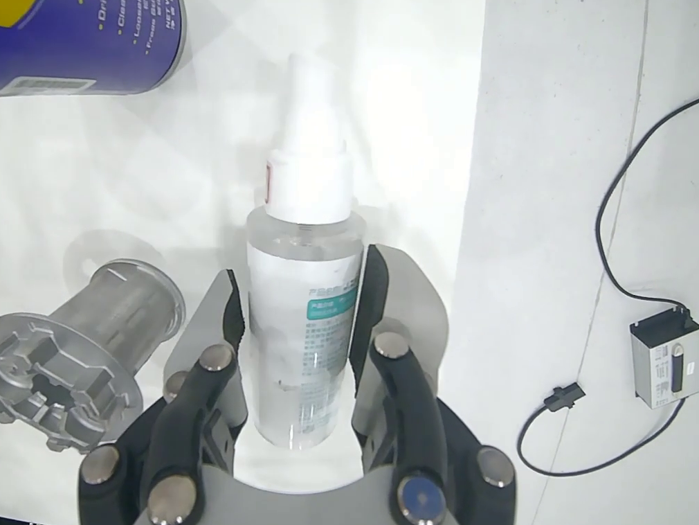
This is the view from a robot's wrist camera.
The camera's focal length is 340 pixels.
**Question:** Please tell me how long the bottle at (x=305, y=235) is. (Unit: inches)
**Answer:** 5.1

